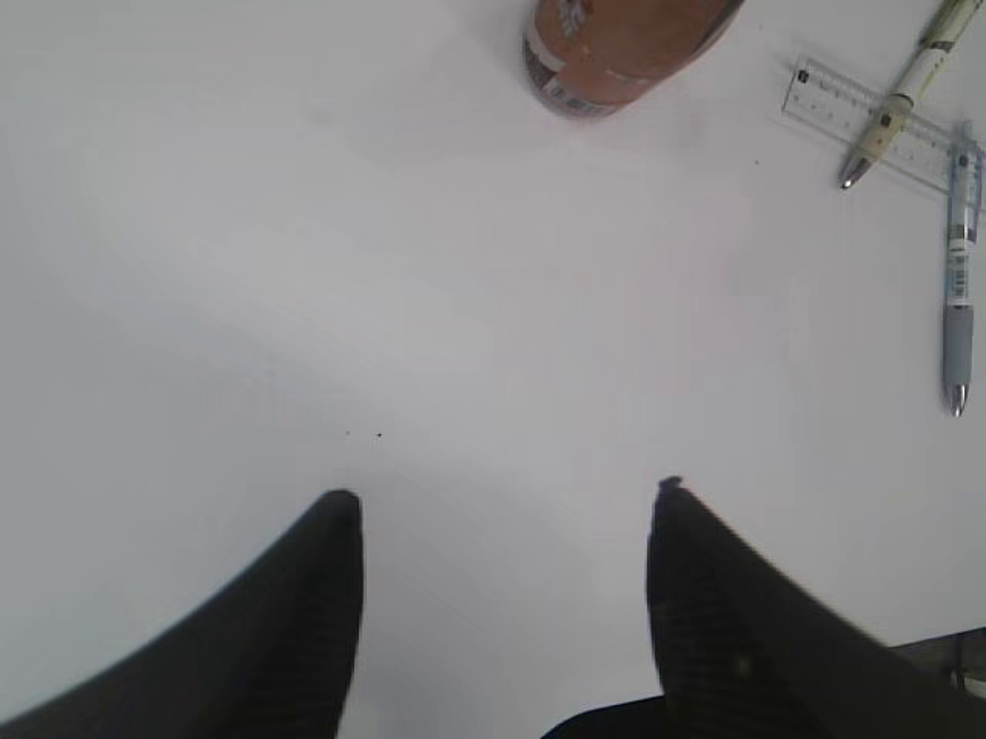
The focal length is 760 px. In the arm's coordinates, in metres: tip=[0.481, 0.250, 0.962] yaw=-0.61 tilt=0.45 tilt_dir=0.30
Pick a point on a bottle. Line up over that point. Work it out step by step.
Bottle: pixel (596, 54)
Spot straight below the gripper: (366, 414)
Error right in the picture ≈ 0.071 m
Error up in the picture ≈ 0.130 m
Picture right, in the arm's axes = (cos(yaw), sin(yaw)) = (cos(-0.61), sin(-0.61)) = (0.820, -0.573)
Picture up, in the arm's axes = (-sin(yaw), cos(yaw)) = (0.573, 0.820)
Move = error right * picture right + error up * picture up = 0.071 * (0.820, -0.573) + 0.130 * (0.573, 0.820) = (0.133, 0.066) m
Goal = tip + move = (0.481, 0.250) + (0.133, 0.066) = (0.614, 0.316) m
Distance to move = sqrt(0.133^2 + 0.066^2) = 0.148 m
Lined up already (within 0.02 m)? 0.148 >= 0.02, so no
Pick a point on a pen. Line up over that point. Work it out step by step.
Pen: pixel (966, 154)
Spot straight below the gripper: (366, 414)
Error right in the picture ≈ 0.295 m
Error up in the picture ≈ 0.124 m
Picture right, in the arm's axes = (cos(yaw), sin(yaw)) = (cos(-0.61), sin(-0.61)) = (0.820, -0.573)
Picture up, in the arm's axes = (-sin(yaw), cos(yaw)) = (0.573, 0.820)
Move = error right * picture right + error up * picture up = 0.295 * (0.820, -0.573) + 0.124 * (0.573, 0.820) = (0.313, -0.067) m
Goal = tip + move = (0.481, 0.250) + (0.313, -0.067) = (0.794, 0.183) m
Distance to move = sqrt(0.313^2 + (-0.067)^2) = 0.320 m
Lined up already (within 0.02 m)? 0.320 >= 0.02, so no
